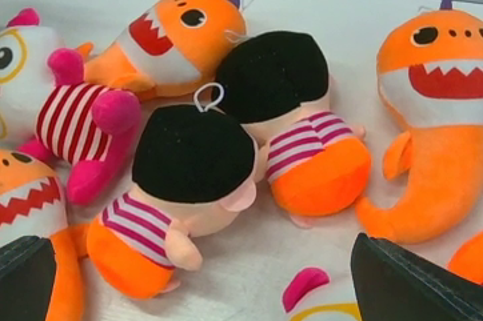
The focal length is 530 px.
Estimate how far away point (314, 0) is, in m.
0.607
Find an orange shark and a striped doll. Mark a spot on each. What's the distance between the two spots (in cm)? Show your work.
Orange shark: pixel (447, 68), depth ≈ 42.5 cm
Striped doll: pixel (275, 76), depth ≈ 45.1 cm
Gap across the image ≈ 13.7 cm
Depth gap = 45.1 - 42.5 = 2.6 cm
Total distance = √(gap across the image² + depth gap²) = √(13.7² + 2.6²) = 13.9 cm
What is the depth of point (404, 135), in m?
0.455
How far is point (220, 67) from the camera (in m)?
0.491
